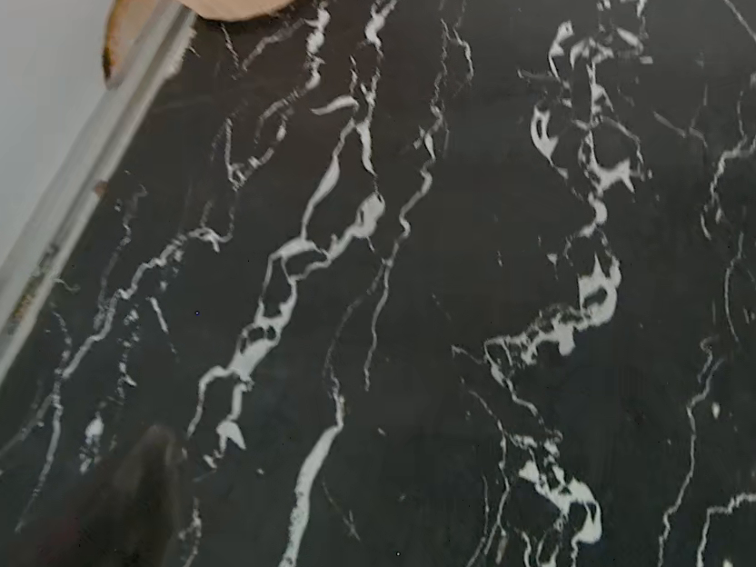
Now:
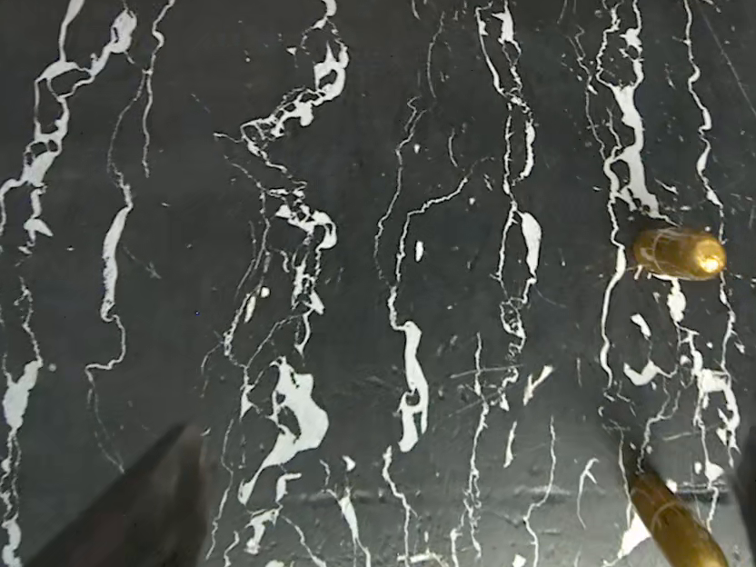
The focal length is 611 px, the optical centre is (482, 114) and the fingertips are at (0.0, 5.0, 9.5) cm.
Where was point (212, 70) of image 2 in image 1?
[459, 270]
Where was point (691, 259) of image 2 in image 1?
out of view
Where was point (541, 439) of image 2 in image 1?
out of view
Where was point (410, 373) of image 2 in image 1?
out of view
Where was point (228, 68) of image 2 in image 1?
[477, 270]
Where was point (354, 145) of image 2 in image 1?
[629, 392]
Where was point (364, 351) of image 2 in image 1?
out of view
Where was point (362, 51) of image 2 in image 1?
[638, 269]
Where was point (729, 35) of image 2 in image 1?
out of view
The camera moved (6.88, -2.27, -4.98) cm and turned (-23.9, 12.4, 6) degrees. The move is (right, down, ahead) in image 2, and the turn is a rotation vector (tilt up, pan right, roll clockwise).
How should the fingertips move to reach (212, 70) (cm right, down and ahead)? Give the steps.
Same point in image 1: (459, 270)
Lens distortion: small
Corrected for the turn = (459, 270) rotated by (23.9, -12.4, -6) degrees = (327, 20)
Disparity in x = 327 - 212 = 115 px
Pixels from centre = 327 - 482 = -155 px
Depth = (focal length * move right - pixels from centre * move ahead) / disparity = (611 * 6.88 - (-155) * (-4.98)) / 115 = (4203.68 - 771.9) / 115 = 3431.78 / 115 = 29.8 cm
Right of the camera = (x - centre x) * depth / focal length = (212 - 482) * 29.8 / 611 = -13.2 cm
Down from the camera = (y - centre y) * depth / focal length = (70 - 114) * 29.8 / 611 = -2.1 cm
From the fingertips = (right, down, depth) - fingertips = (-13.2, -2.1, 29.8) - (0.0, 5.0, 9.5) = (-13.2, -7.1, 20.3) cm
Between the fingers? no
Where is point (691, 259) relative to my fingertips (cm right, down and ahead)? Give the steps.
Same point in image 1: out of view, so can't triangulate
Depth: about 22.9 cm
Right of the camera: about 7.8 cm
Down from the camera: about 5.1 cm
From the fingertips = (right, down, depth) - fingertips = (7.8, 5.1, 22.9) - (0.0, 5.0, 9.5) = (7.8, 0.1, 13.4) cm
Between the fingers? no
